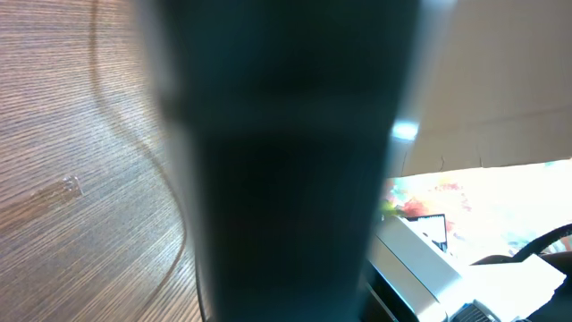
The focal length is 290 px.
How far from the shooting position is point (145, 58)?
29.0cm

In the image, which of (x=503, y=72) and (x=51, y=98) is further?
(x=503, y=72)

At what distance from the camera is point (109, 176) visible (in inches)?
9.47

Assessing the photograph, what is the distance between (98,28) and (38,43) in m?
0.055

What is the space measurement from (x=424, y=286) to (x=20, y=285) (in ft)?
0.756

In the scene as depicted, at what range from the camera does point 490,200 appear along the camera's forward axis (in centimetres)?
196.2

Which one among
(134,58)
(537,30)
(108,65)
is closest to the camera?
(108,65)

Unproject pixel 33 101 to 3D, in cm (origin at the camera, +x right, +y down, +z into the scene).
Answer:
(-17.3, -4.1, 19.6)

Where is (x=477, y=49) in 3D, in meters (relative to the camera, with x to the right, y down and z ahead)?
(0.544, -0.320, 0.818)

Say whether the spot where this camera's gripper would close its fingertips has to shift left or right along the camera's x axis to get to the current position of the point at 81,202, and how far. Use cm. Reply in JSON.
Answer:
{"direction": "left", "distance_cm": 15.5}

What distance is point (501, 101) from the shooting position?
819mm

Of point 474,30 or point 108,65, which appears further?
point 474,30

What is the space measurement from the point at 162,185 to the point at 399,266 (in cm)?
25.0

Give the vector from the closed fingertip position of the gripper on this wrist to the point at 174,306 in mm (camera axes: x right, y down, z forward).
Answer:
(-112, 111, 194)

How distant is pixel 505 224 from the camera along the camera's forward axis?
1.933 metres

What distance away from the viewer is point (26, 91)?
0.193 meters

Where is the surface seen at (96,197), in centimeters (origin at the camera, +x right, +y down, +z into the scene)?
(-15.1, 2.8, 22.8)

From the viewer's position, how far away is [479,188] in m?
1.984

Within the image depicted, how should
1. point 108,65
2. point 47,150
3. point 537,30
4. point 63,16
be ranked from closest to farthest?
point 47,150
point 63,16
point 108,65
point 537,30

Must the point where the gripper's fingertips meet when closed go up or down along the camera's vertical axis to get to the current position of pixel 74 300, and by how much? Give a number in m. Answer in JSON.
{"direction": "down", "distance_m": 0.065}

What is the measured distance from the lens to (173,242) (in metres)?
0.297

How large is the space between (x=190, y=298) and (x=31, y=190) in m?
0.187

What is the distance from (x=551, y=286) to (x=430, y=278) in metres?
0.090

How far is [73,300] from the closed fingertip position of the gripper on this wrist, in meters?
0.198

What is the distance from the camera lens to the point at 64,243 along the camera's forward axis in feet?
0.669

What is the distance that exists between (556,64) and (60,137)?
1.080 metres

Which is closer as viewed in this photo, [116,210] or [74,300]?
[74,300]
